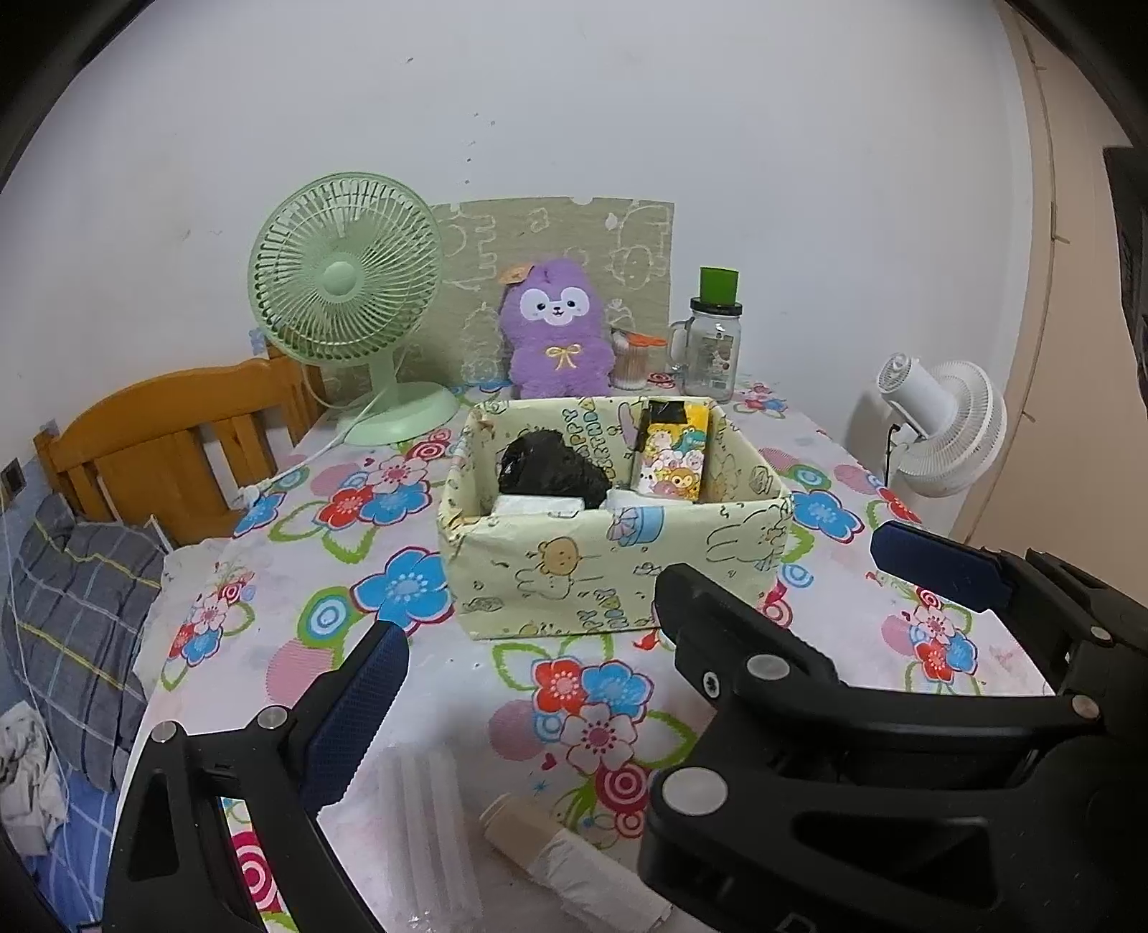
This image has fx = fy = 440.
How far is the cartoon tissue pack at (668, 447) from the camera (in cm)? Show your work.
Physical size: about 5.5 cm
Edge pixels: (636, 443), (705, 453)
Size in the image = sqrt((705 - 636)^2 + (453 - 443)^2) = 70 px
Depth = focal length * physical size / size in the image = 440 * 5.5 / 70 = 34.6 cm
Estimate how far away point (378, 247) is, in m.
0.351
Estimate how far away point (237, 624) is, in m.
0.264
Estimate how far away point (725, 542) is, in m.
0.234
